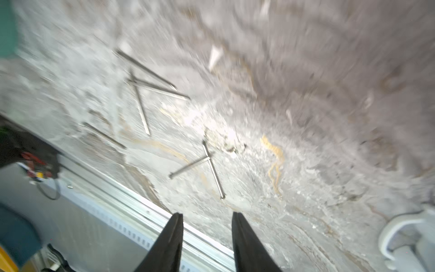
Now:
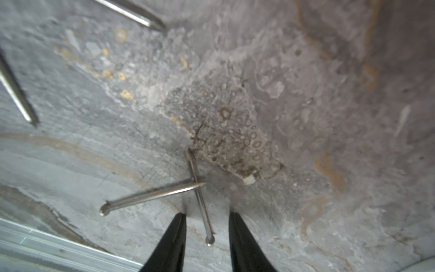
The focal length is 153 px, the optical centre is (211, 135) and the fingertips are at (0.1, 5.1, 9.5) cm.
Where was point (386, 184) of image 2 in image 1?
[306, 151]
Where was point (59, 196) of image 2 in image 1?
[152, 171]
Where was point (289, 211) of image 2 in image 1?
[261, 174]
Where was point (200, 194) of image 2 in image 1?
[212, 165]
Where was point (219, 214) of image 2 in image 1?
[224, 178]
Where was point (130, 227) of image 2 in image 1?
[181, 191]
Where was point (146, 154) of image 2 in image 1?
[187, 145]
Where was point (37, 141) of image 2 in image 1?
[149, 143]
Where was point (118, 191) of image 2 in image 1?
[176, 166]
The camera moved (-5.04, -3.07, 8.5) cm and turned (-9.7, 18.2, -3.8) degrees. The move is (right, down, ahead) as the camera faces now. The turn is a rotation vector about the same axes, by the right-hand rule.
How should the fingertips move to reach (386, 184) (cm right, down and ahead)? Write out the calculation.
Match in image 1: (306, 151)
Lens distortion: small
Without the rotation = (306, 151) rotated by (9.7, -18.2, 3.8) degrees = (247, 128)
Parallax in x = 247 - 386 = -139 px
Pixels from centre = 247 - 211 = 36 px
Depth = (focal length × move right - pixels from centre × move ahead) / parallax = (153 × (-5.04) - 36 × 8.5) / (-139) = (-771.12 - 306) / (-139) = -1077.12 / (-139) = 7.7 cm
Right of the camera = (x - centre x) × depth / focal length = (386 - 211) × 7.7 / 153 = 8.8 cm
Down from the camera = (y - centre y) × depth / focal length = (184 - 135) × 7.7 / 153 = 2.5 cm
From the fingertips = (right, down, depth) - fingertips = (8.8, 2.5, 7.7) - (0.1, 5.1, 9.5) = (8.7, -2.6, -1.8) cm
Is that point where the fingertips would close? no
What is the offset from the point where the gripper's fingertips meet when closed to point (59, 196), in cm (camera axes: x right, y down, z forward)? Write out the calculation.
Match in image 1: (152, 171)
Lens distortion: small
Without the rotation = (152, 171) rotated by (9.7, -18.2, 3.8) degrees = (86, 142)
Parallax in y = 142 - 196 = -54 px
Pixels from centre = 142 - 135 = 7 px
Depth = (focal length × move down - pixels from centre × move ahead) / parallax = (153 × (-3.07) - 7 × 8.5) / (-54) = (-469.71 - 59.5) / (-54) = -529.21 / (-54) = 9.8 cm
Right of the camera ≈ -9.8 cm
Down from the camera ≈ 3.7 cm
From the fingertips = (right, down, depth) - fingertips = (-9.8, 3.7, 9.8) - (0.1, 5.1, 9.5) = (-9.9, -1.4, 0.3) cm
Is that point where the fingertips would close? no
